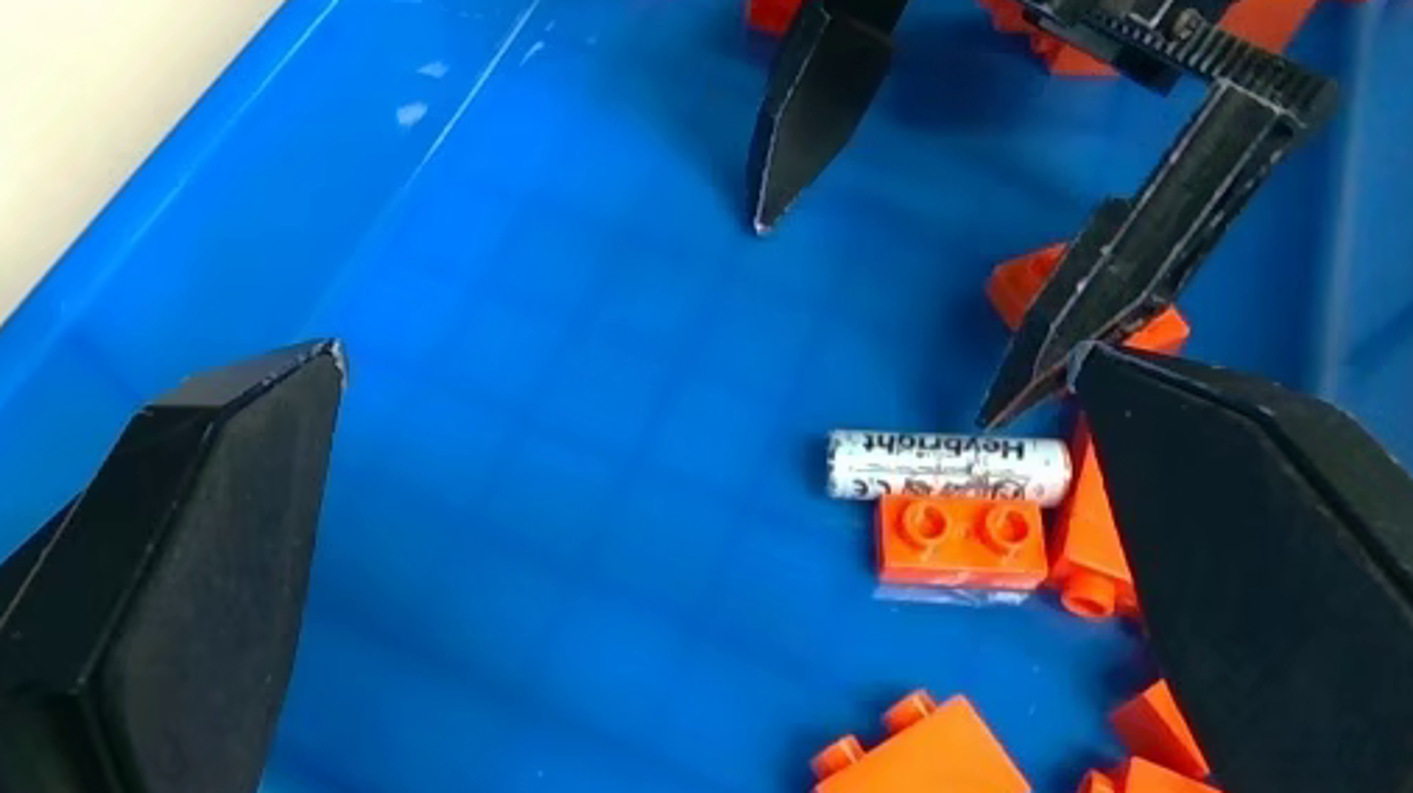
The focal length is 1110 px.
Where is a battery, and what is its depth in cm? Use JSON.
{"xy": [945, 467], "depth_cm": 19.9}
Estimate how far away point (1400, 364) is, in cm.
19.7
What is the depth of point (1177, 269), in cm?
18.5
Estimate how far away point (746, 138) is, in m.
0.259
